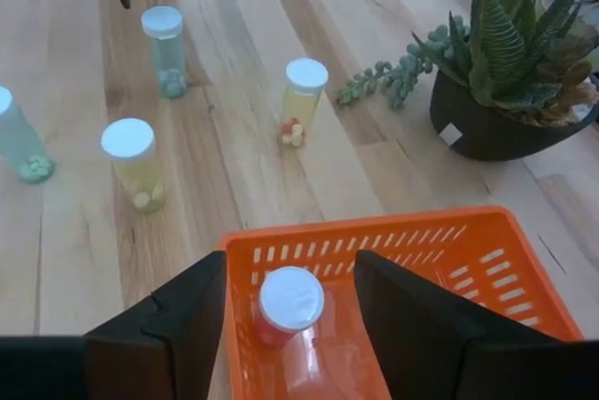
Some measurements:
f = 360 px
### From this camera angle, which side of the green plant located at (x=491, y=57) should you avoid searching to find the pink bottle located at (x=292, y=296): right or left?
right

### With the camera turned upside down around its lens axis, which side of the green plant would the pink bottle located at (x=292, y=296) be on, right or left?
right

